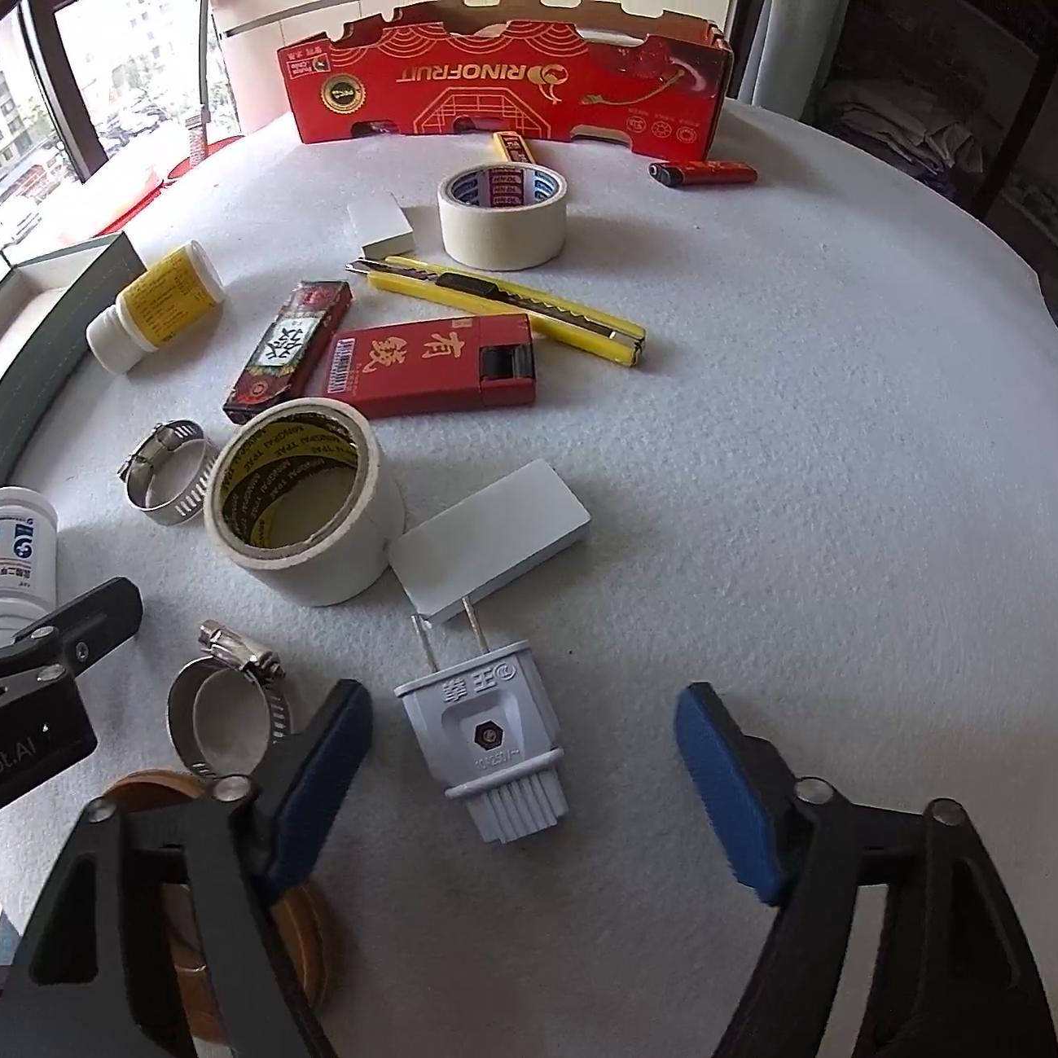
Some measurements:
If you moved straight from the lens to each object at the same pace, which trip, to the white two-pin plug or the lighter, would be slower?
the lighter
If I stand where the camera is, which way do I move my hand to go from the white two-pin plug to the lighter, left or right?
right
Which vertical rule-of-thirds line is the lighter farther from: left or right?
left
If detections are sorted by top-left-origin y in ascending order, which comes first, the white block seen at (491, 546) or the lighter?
the lighter
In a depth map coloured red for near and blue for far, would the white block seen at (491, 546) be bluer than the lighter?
no
